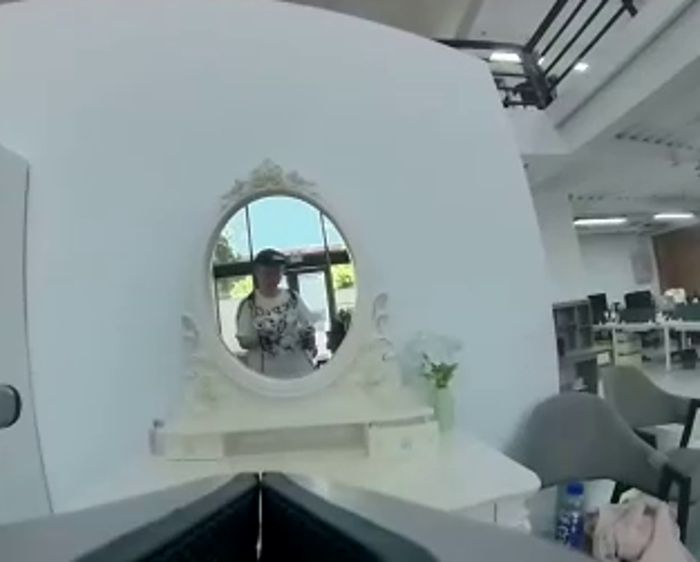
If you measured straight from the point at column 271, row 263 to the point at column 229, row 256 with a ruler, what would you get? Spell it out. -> fourteen centimetres
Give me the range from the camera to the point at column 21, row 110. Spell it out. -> ninety-four centimetres
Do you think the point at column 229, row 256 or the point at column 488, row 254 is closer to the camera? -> the point at column 229, row 256
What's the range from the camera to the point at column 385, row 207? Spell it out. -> one hundred ten centimetres
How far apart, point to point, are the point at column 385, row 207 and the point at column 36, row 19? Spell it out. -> one hundred ninety-nine centimetres
